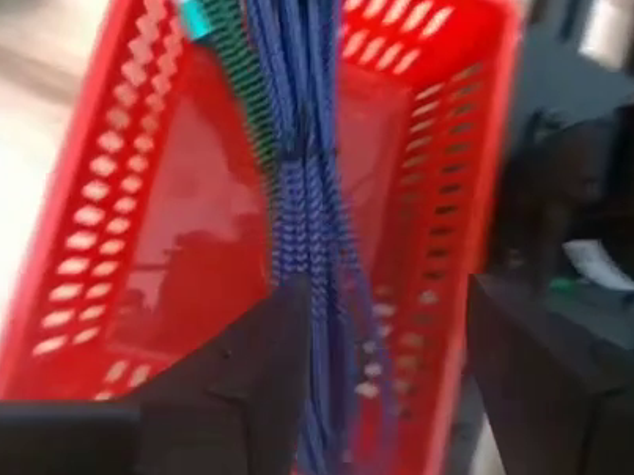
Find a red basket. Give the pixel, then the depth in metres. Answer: (96, 250), 0.148 m
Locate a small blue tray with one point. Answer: Small blue tray not found
